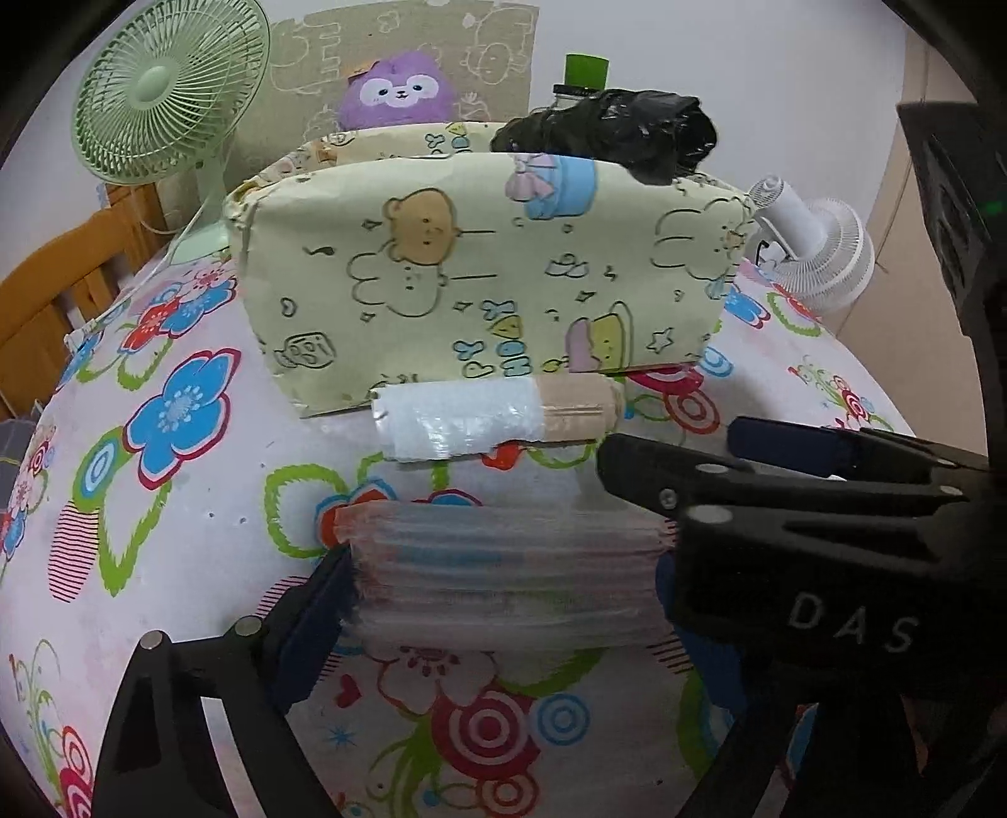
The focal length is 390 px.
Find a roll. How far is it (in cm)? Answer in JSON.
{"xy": [496, 411], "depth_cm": 13.7}
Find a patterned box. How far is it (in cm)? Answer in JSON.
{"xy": [490, 269], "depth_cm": 11.3}
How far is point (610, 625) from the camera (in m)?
0.105
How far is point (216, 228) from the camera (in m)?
0.283
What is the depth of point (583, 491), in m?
0.138
